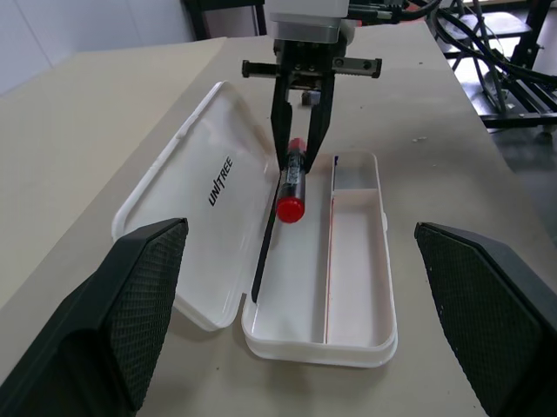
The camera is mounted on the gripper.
<question>How much depth separates the point at (429, 264) from the point at (62, 265)? Use a full sentence.</question>
<answer>From the camera, the point at (62, 265) is more distant than the point at (429, 264) by 18.2 centimeters.</answer>
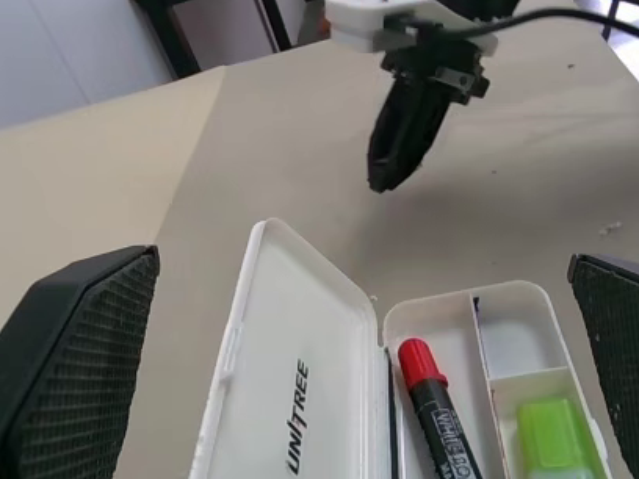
<question>How much depth separates the point at (220, 424) from the point at (276, 301)? Use a full sentence.</question>
<answer>From the camera, the point at (276, 301) is more distant than the point at (220, 424) by 6.2 centimeters.</answer>
